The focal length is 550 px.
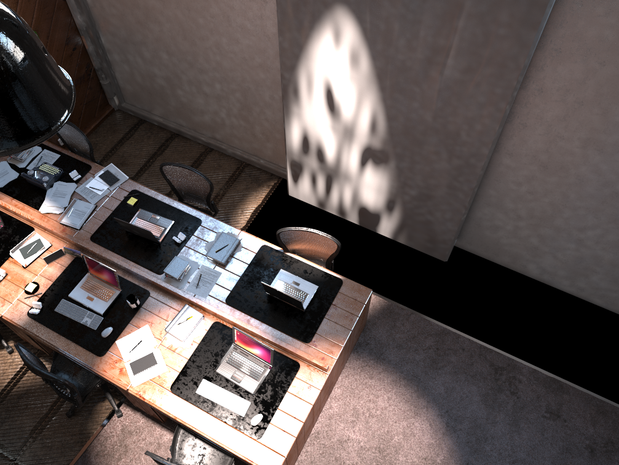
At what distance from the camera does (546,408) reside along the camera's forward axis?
16.4 feet

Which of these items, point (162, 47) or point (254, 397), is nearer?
point (254, 397)

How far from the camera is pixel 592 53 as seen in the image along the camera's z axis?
3628 millimetres

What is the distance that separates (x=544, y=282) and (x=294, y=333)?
282cm

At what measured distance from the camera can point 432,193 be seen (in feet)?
16.3

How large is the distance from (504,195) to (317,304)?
2.00 m

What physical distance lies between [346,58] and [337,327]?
2.20 meters

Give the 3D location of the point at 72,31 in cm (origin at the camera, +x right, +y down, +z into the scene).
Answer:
(-264, -224, 606)

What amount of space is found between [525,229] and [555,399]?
1.59 m

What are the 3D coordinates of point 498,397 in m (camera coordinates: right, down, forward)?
(1.74, 1.53, 5.05)

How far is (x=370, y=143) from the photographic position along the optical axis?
4.86 m

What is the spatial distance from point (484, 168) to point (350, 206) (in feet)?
5.49

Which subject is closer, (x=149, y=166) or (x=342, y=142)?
(x=342, y=142)

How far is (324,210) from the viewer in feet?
19.9

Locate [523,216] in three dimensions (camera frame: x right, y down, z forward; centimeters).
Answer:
(200, -15, 511)

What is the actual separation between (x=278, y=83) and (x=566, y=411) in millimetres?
4086

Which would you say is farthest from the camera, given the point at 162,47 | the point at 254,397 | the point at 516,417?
the point at 162,47

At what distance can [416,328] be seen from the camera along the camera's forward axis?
214 inches

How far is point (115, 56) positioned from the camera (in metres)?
6.35

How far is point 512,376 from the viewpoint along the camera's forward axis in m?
5.16

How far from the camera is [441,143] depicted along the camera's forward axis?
4.44 meters

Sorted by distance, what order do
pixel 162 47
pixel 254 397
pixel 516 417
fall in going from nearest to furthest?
pixel 254 397
pixel 516 417
pixel 162 47

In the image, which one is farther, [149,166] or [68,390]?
[149,166]
